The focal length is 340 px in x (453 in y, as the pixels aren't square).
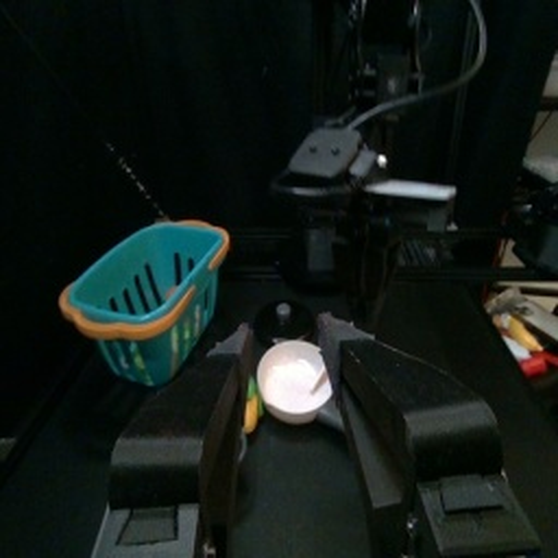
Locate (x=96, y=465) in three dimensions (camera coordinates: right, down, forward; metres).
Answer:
(-0.235, 0.177, 0.435)

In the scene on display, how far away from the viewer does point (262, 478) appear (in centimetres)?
40.6

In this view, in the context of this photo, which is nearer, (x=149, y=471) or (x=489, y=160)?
(x=149, y=471)

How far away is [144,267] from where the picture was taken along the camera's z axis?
2.056ft

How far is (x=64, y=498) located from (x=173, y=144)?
57.8 cm

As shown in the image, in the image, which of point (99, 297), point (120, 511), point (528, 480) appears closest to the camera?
point (120, 511)

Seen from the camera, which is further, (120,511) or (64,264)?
(64,264)

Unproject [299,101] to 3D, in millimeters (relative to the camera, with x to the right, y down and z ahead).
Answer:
(42, -293, 739)

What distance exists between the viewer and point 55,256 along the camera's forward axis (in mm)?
538

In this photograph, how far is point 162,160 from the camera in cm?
80.3

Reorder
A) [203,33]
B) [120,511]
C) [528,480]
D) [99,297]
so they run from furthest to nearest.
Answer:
[203,33] > [99,297] > [528,480] > [120,511]

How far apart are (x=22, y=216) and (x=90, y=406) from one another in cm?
22.5

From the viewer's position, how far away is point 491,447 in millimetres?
72

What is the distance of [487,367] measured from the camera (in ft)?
1.666

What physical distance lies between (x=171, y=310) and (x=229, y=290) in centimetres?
22.8

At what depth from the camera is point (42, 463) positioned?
441mm

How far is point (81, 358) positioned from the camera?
1.860 ft

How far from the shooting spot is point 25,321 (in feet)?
1.580

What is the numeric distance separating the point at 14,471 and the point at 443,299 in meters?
0.686

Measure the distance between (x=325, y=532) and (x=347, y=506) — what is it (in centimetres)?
3.4

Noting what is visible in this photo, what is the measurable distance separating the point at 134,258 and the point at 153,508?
0.587 meters

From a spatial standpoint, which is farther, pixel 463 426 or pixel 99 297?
pixel 99 297

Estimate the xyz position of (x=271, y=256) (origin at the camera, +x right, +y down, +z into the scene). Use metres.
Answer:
(-0.019, -0.043, 0.760)
